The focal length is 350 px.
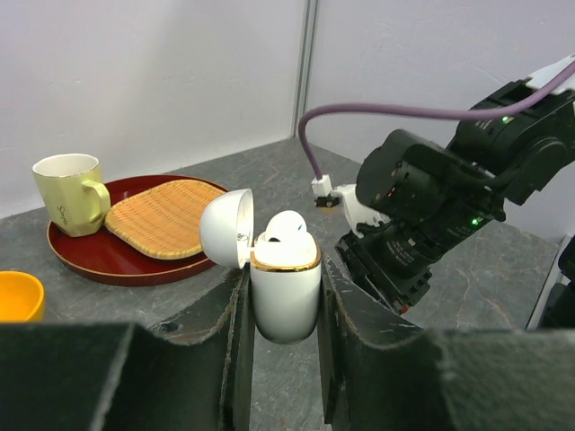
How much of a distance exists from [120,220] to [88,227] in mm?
47

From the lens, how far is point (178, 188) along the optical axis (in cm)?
66.4

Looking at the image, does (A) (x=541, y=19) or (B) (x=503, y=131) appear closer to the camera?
(B) (x=503, y=131)

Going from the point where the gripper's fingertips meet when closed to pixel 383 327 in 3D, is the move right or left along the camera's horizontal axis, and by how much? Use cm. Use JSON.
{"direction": "right", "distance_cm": 2.1}

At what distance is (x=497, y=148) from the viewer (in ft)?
0.905

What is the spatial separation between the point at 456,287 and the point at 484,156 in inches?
12.39

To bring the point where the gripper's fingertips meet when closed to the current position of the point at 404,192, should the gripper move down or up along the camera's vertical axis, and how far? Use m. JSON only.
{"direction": "up", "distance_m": 0.038}

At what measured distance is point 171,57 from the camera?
711mm

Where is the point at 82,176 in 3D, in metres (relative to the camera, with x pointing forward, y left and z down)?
(0.489, 0.295, -0.057)

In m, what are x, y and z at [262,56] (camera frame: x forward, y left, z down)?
(0.878, 0.075, -0.404)

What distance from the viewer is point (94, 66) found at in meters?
0.616

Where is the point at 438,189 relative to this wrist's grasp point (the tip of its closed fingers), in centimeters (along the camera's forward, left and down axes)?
(13.8, -12.1, -4.2)

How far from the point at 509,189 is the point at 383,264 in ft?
0.440

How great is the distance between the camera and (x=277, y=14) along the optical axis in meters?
0.857

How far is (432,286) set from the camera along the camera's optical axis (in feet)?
1.767

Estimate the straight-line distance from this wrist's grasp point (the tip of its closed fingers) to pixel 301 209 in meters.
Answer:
0.549

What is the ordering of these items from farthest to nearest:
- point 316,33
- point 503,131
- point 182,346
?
point 316,33, point 503,131, point 182,346

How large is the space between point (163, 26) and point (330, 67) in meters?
0.445

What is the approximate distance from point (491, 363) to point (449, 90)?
2.792 ft

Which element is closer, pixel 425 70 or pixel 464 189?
pixel 464 189

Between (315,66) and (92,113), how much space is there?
0.591 m

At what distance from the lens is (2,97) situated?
1.775ft

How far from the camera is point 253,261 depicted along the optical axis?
0.351 feet

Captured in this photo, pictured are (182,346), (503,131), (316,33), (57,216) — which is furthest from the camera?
(316,33)

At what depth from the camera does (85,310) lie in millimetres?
434

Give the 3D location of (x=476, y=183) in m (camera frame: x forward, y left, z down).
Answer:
(0.284, -0.150, -0.027)

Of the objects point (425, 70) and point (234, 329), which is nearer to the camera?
point (234, 329)
